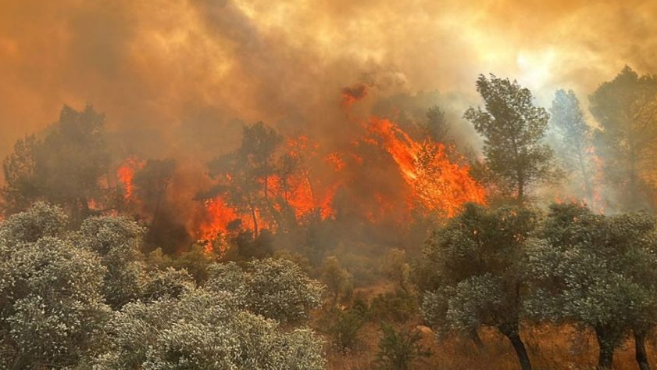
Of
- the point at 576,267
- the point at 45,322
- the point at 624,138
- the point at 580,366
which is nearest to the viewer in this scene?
the point at 45,322

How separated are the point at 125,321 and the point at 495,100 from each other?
46960 millimetres

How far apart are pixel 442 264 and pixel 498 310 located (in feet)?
14.5

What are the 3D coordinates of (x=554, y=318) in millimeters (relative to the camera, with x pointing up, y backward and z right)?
(-6241, -22798, 10599)

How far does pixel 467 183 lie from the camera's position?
7853 cm

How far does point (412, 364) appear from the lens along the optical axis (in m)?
31.1

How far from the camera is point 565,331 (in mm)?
34635

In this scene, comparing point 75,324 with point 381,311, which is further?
point 381,311

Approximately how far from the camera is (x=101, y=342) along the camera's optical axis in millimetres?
20681

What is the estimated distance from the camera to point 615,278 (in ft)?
72.3

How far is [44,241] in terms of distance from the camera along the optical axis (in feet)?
75.8

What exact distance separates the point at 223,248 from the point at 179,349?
200ft

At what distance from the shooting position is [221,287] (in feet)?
105

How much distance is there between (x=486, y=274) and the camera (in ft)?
89.7

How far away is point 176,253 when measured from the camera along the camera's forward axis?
7136 cm

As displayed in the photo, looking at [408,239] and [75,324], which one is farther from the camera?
[408,239]

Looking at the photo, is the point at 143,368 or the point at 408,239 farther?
the point at 408,239

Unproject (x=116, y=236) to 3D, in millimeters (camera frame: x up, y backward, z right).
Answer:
(-3317, -31471, -13802)

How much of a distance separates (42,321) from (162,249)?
198 ft

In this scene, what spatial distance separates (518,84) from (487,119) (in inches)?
244

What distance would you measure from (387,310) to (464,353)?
11333 mm

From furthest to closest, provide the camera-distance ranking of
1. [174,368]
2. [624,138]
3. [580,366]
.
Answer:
[624,138] > [580,366] > [174,368]

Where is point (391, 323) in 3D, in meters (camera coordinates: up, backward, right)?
(-11.83, -41.82, 5.45)
